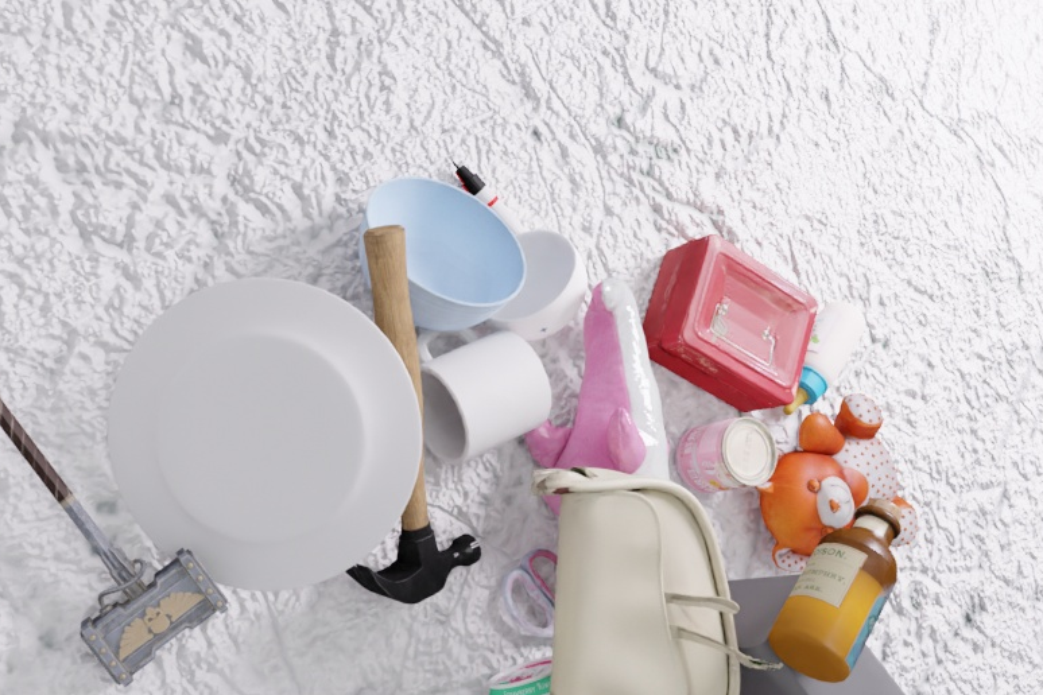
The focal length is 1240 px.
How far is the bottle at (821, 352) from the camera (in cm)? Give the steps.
Edge pixels: (831, 301), (793, 413)
True size: about 12.2 cm
Size in pixels = sqrt((831 - 793)^2 + (413 - 301)^2) = 118 px
Depth = focal length * true size / size in pixels = 1240 * 12.2 / 118 = 128.2 cm
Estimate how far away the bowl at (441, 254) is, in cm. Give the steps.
Edge pixels: (400, 178), (482, 322)
True size: about 14.3 cm
Size in pixels = sqrt((482 - 400)^2 + (322 - 178)^2) = 166 px
Depth = focal length * true size / size in pixels = 1240 * 14.3 / 166 = 106.8 cm
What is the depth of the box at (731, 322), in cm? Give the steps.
Edge pixels: (655, 280), (803, 365)
True size: about 16.7 cm
Size in pixels = sqrt((803 - 655)^2 + (365 - 280)^2) = 171 px
Depth = focal length * true size / size in pixels = 1240 * 16.7 / 171 = 121.1 cm
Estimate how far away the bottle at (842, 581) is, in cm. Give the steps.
Edge pixels: (885, 500), (799, 673)
True size: about 15.6 cm
Size in pixels = sqrt((885 - 799)^2 + (673 - 500)^2) = 193 px
Depth = focal length * true size / size in pixels = 1240 * 15.6 / 193 = 100.2 cm
